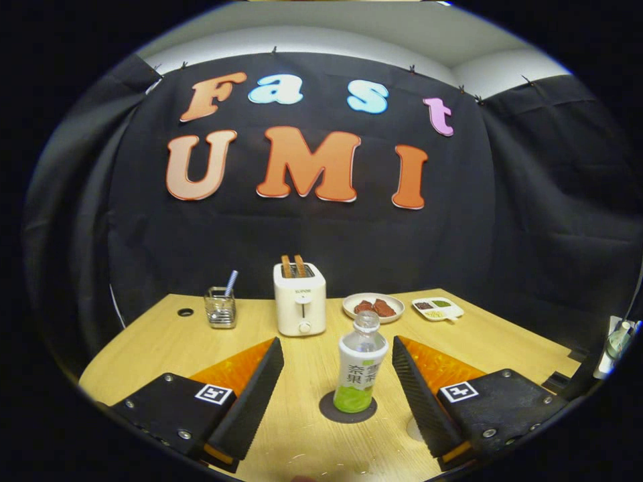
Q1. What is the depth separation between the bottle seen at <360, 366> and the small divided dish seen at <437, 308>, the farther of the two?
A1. 16.7 inches

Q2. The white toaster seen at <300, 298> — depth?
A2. 18.5 inches

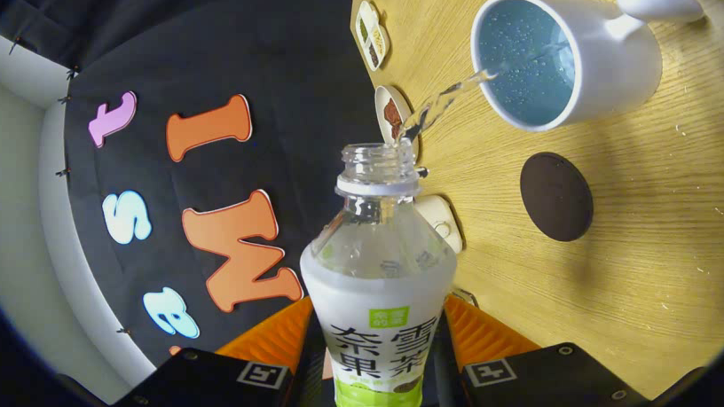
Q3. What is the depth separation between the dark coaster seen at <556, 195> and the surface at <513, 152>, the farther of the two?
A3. 2.1 inches

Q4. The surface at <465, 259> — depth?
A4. 21.5 inches

